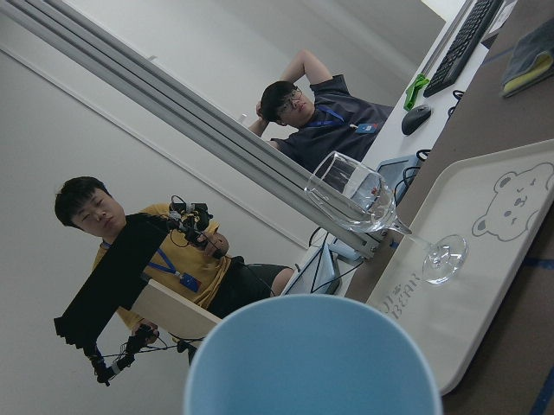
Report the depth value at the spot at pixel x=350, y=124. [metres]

~1.75 m

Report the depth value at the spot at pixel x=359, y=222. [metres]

~0.47 m

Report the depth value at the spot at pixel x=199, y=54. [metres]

~2.56 m

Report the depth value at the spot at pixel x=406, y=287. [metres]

~0.54 m

